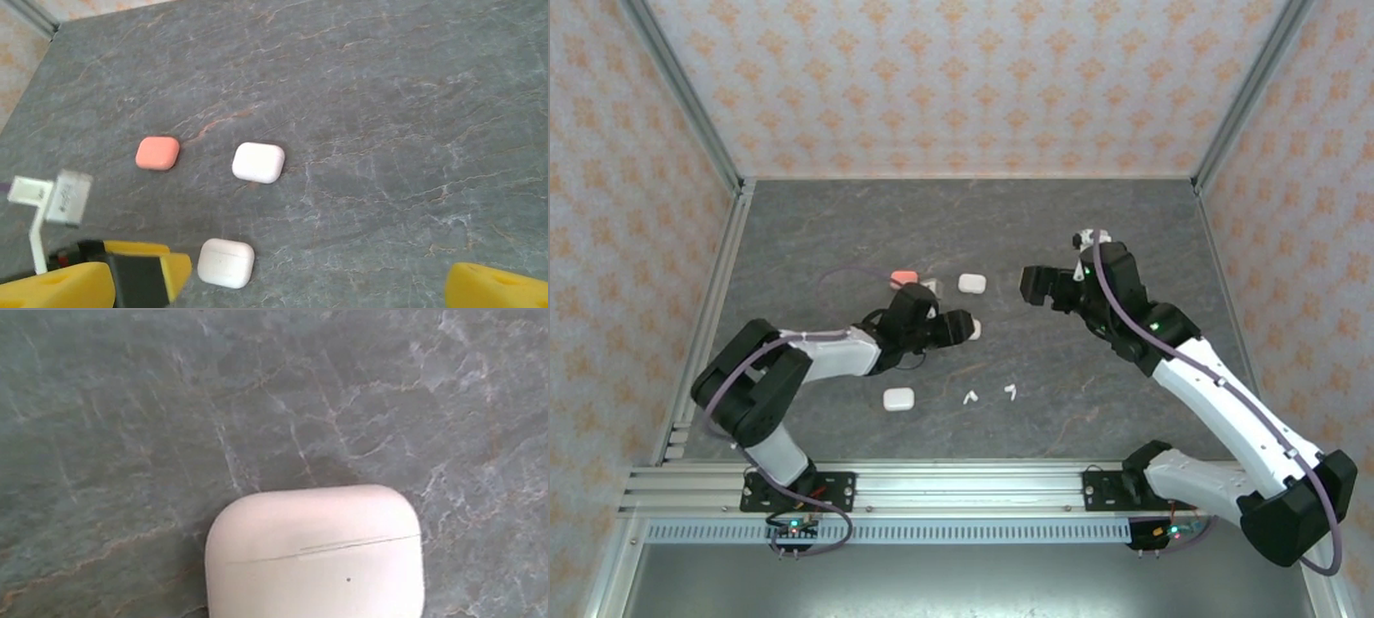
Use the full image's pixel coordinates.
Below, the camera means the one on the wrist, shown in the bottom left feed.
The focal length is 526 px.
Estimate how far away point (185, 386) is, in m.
0.131
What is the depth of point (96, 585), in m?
0.113
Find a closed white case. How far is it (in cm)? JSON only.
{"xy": [314, 581], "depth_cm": 12.1}
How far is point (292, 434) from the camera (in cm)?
14.7
